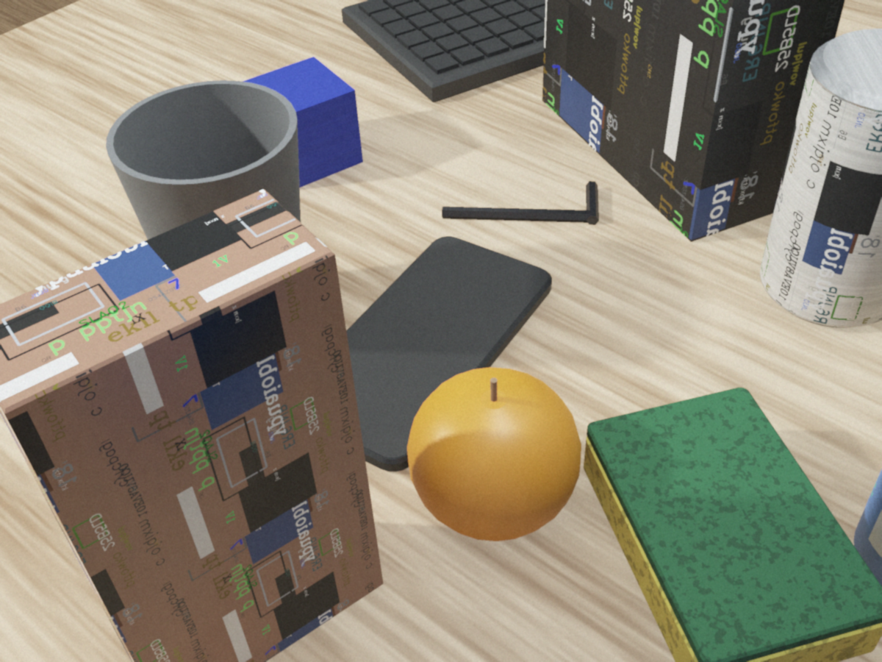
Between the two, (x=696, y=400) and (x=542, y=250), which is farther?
(x=542, y=250)

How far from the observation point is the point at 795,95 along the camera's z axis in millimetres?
477

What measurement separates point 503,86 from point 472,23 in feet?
0.193

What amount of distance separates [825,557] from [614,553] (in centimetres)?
7.7

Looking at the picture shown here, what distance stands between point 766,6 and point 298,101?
0.247 meters

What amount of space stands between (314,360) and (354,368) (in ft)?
0.546

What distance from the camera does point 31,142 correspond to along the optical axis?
1.999 feet

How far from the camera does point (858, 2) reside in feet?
2.295

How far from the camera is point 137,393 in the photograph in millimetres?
246

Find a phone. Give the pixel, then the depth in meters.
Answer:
[434,335], 0.460 meters

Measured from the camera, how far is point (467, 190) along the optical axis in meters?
0.555

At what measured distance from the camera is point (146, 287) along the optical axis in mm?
254

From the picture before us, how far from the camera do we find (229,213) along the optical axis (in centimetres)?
27.5

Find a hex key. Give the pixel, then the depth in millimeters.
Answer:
[531, 213], 529 millimeters

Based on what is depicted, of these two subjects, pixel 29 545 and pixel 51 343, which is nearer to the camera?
pixel 51 343

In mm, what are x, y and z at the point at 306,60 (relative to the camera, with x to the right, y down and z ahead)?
(-78, -157, 572)

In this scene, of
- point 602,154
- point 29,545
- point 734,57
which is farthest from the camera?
point 602,154

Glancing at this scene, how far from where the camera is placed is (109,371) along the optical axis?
237 millimetres

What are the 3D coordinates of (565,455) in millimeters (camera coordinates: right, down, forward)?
(45, 45, 357)
